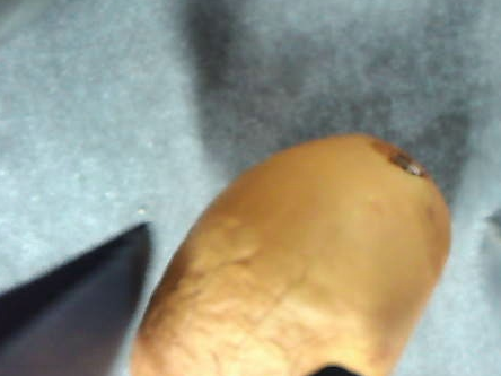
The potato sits 2.2 centimeters from the gripper's fingertips.
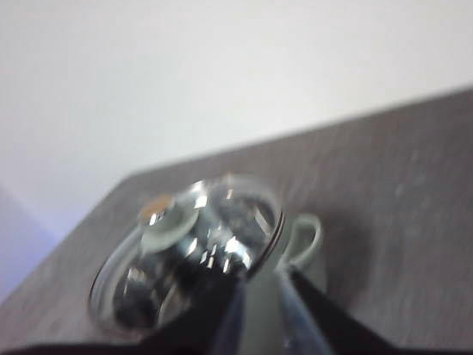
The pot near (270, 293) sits 24.3 centimeters from the gripper's fingertips.
